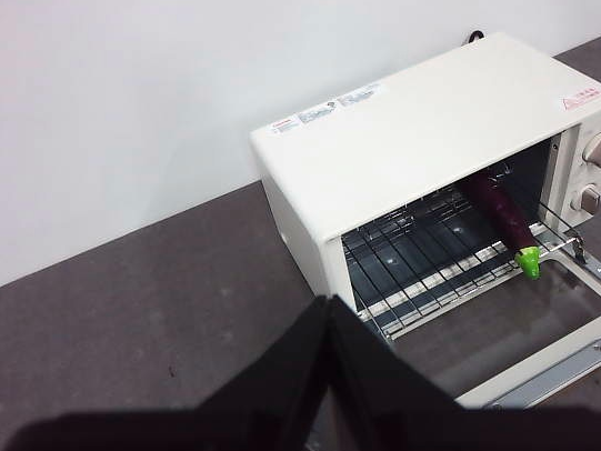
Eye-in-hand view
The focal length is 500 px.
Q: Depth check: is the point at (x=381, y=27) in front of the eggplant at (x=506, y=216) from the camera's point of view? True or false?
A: false
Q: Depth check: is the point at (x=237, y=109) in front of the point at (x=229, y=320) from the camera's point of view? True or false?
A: false
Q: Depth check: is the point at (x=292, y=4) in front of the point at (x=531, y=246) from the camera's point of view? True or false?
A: false
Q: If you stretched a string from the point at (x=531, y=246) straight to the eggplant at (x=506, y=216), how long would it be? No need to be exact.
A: 42 mm
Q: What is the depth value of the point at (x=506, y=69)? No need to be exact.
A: 583 mm
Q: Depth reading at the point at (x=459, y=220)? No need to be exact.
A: 661 mm
